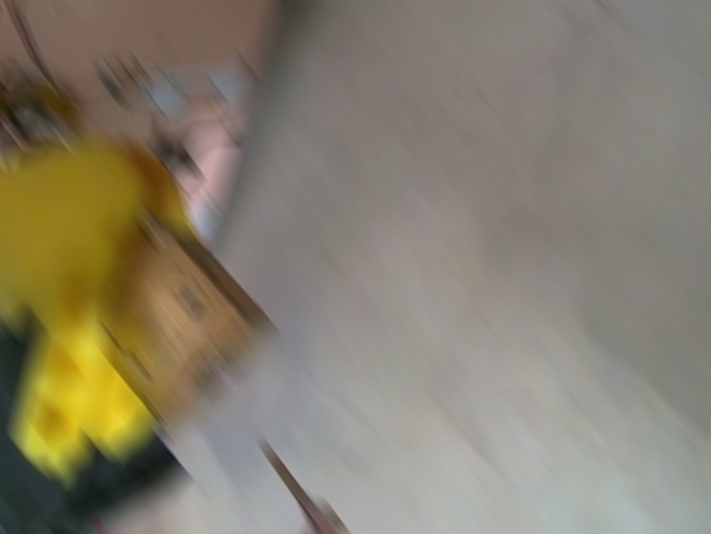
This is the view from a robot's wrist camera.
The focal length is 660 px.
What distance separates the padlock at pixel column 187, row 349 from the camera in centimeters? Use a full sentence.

From where the picture was taken, the padlock at pixel column 187, row 349 is about 12.2 centimetres away.

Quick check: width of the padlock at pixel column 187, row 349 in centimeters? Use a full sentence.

Width-wise, the padlock at pixel column 187, row 349 comes in at 2.9 centimetres.

